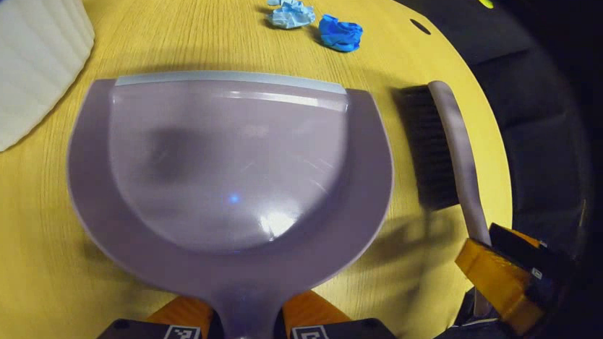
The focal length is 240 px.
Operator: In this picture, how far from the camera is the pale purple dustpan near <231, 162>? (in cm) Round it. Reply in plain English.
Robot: The estimated depth of the pale purple dustpan near <231, 162> from the camera is 15 cm.
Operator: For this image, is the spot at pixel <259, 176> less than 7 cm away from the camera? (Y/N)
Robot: N
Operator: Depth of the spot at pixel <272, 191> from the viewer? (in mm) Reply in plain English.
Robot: Looking through the camera, the spot at pixel <272, 191> is about 160 mm away.
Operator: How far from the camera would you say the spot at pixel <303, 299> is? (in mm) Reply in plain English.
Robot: The spot at pixel <303, 299> lies at roughly 102 mm from the camera.
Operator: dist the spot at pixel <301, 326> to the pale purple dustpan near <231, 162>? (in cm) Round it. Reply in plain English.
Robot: Straight-line distance, the spot at pixel <301, 326> to the pale purple dustpan near <231, 162>: 12 cm.
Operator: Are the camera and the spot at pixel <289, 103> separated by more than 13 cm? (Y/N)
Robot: Y
